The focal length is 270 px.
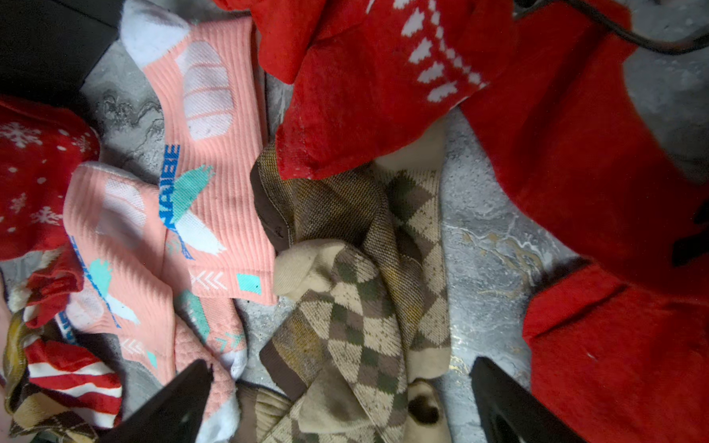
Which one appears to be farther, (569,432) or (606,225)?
(606,225)

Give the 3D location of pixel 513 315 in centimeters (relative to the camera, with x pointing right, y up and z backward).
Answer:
(10.0, -5.5, -17.1)

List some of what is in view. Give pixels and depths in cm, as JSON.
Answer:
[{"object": "argyle socks", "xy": [346, 319], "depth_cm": 17.2}]

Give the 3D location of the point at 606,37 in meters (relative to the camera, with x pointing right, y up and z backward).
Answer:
(0.123, 0.084, -0.136)

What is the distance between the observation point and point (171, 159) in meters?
0.200

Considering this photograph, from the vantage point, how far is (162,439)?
0.069 m

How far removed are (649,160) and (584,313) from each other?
0.079 m

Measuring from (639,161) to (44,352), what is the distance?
1.601 feet

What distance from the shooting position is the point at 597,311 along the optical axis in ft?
0.486

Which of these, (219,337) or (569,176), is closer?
(569,176)

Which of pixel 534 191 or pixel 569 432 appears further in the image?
pixel 534 191

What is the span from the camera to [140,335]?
0.239 meters

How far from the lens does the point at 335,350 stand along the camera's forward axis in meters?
0.177

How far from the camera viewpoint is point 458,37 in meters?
0.125

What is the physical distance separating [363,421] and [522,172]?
168 mm

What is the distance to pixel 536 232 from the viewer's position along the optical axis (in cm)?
16.3

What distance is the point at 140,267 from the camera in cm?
22.2

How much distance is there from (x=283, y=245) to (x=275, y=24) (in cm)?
12.8
